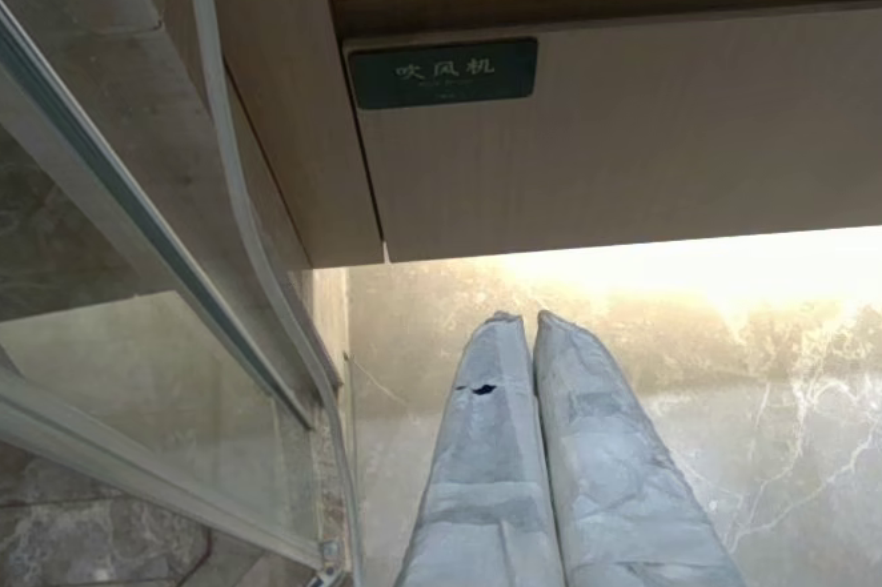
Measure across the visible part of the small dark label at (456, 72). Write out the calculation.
Real size ≈ 9.9 cm
Edge pixels: (351, 82), (536, 65)
Size in pixels = √((536 − 351)² + (82 − 65)²) = 186 px
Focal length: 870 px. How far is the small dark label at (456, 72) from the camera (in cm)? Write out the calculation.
Depth = focal length × real size / size in pixels = 870 × 9.9 / 186 = 46.3 cm
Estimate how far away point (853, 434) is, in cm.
87.9
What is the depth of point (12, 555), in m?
0.841
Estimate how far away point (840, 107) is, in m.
0.525
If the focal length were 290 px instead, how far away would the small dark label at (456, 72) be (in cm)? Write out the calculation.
Depth = focal length × real size / size in pixels = 290 × 9.9 / 186 = 15.4 cm
